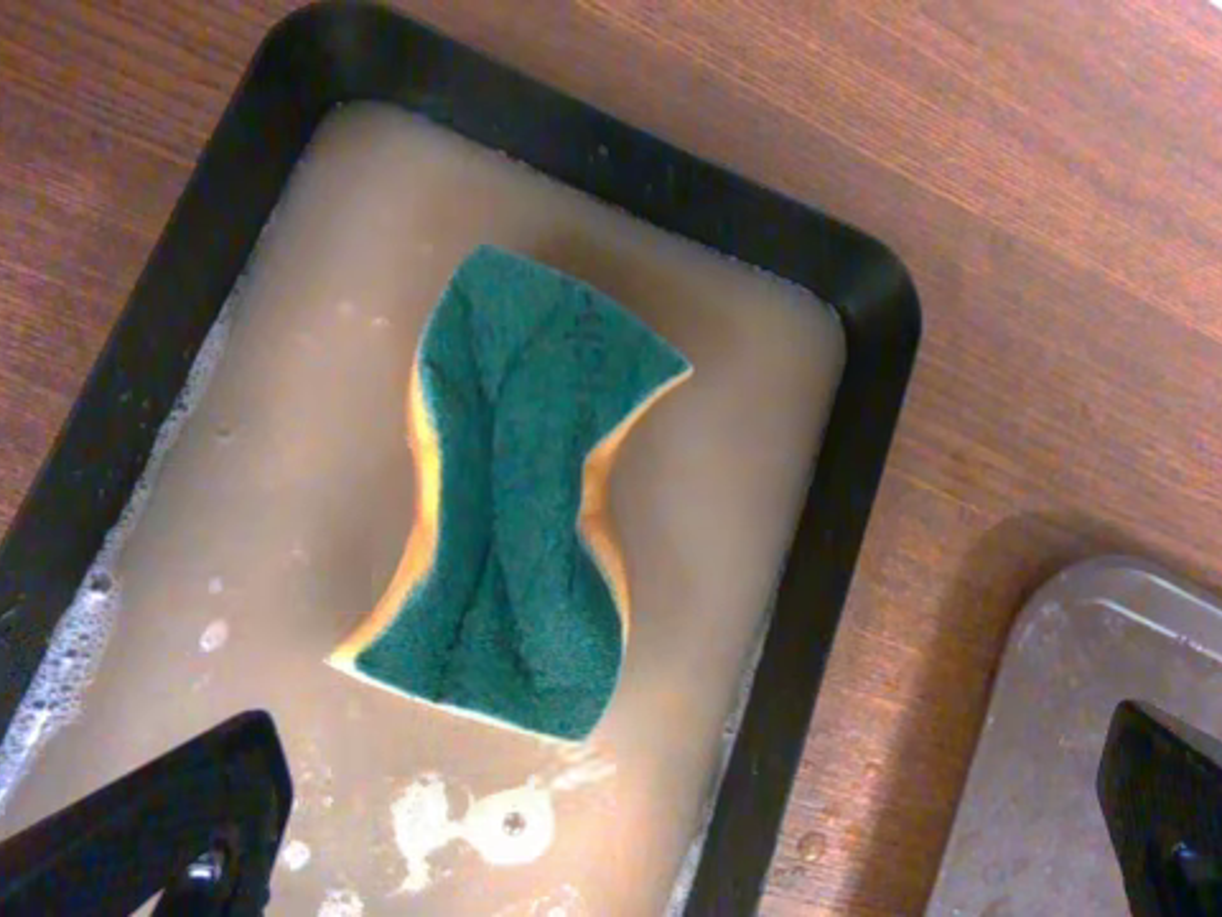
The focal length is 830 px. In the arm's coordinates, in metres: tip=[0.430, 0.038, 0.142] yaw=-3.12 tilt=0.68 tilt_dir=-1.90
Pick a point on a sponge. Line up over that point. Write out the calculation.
Sponge: pixel (490, 635)
Going straight down, the gripper lands at: (569, 672)
Offset right in the image ≈ -0.020 m
Offset up in the image ≈ 0.009 m
Image right, in the arm's axes = (cos(yaw), sin(yaw)) = (cos(-3.12), sin(-3.12)) = (-1.000, -0.022)
Image up, in the arm's axes = (-sin(yaw), cos(yaw)) = (0.022, -1.000)
Move = offset right × image right + offset up × image up = -0.020 × (-1.000, -0.022) + 0.009 × (0.022, -1.000) = (0.020, -0.009) m
Target = tip + move = (0.430, 0.038) + (0.020, -0.009) = (0.450, 0.029) m
Distance to move = √(0.020² + (-0.009)²) = 0.022 m
Lined up before moving (within 0.02 m)? 0.022 ≥ 0.02, so no
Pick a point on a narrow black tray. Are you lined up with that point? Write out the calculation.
Narrow black tray: pixel (344, 52)
Going straight down, the gripper lands at: (569, 672)
Offset right in the image ≈ -0.066 m
Offset up in the image ≈ 0.161 m
Image right, in the arm's axes = (cos(yaw), sin(yaw)) = (cos(-3.12), sin(-3.12)) = (-1.000, -0.022)
Image up, in the arm's axes = (-sin(yaw), cos(yaw)) = (0.022, -1.000)
Move = offset right × image right + offset up × image up = -0.066 × (-1.000, -0.022) + 0.161 × (0.022, -1.000) = (0.070, -0.160) m
Target = tip + move = (0.430, 0.038) + (0.070, -0.160) = (0.500, -0.122) m
Distance to move = √(0.070² + (-0.160)²) = 0.175 m
Lined up (within 0.02 m)? 0.175 ≥ 0.02, so no
